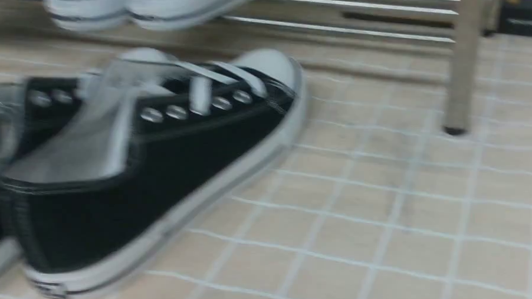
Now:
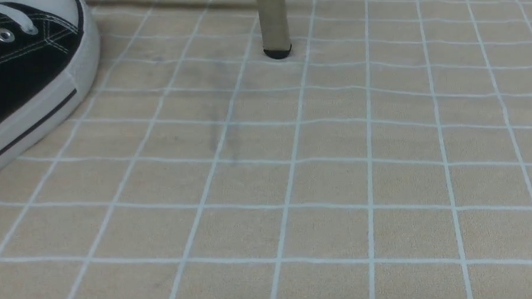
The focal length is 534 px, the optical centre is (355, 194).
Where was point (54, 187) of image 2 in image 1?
[257, 227]
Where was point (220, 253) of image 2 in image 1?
out of view
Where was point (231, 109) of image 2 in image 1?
[407, 179]
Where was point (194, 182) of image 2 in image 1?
[369, 243]
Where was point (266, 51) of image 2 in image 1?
[445, 127]
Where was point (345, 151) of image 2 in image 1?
[511, 236]
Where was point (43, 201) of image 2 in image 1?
[248, 238]
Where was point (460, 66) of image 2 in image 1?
out of view
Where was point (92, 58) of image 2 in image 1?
[300, 118]
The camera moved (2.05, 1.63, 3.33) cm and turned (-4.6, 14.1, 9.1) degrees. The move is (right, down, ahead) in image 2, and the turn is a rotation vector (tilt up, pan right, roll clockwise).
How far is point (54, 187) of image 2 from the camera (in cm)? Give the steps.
Match in image 1: (257, 227)
Lens distortion: small
Corrected for the turn = (257, 227) rotated by (4.6, -14.1, -9.1) degrees = (116, 212)
Disparity in x = 116 - 54 = 62 px
Pixels from centre = 116 - 355 = -239 px
Depth = (focal length × move right - pixels from centre × move ahead) / disparity = (534 × 2.05 - (-239) × 3.33) / 62 = (1094.7 - (-795.87)) / 62 = 1890.57 / 62 = 30.5 cm
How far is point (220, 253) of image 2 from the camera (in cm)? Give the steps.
Match in image 1: out of view, so can't triangulate
Estimated depth ≈ 27.9 cm
